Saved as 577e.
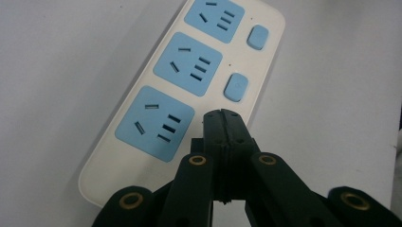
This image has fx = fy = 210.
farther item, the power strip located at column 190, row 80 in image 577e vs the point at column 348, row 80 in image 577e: point at column 348, row 80 in image 577e
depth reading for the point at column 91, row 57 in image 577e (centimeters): 15.0
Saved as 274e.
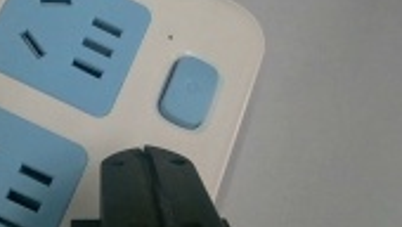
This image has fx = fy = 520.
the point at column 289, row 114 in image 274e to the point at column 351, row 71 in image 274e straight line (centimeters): 3.0
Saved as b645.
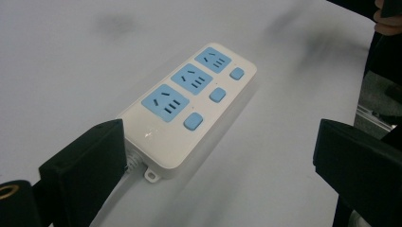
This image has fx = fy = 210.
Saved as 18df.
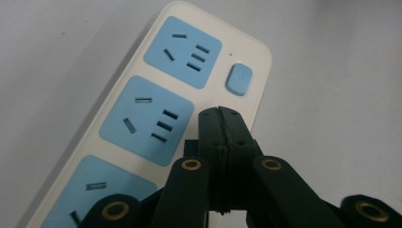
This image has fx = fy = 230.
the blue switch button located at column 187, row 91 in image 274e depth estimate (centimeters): 13.0
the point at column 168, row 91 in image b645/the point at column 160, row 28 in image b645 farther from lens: point at column 160, row 28 in image b645
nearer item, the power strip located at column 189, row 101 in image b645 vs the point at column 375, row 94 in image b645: power strip located at column 189, row 101 in image b645
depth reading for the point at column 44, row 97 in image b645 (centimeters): 21.2
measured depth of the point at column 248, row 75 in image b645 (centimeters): 23.6
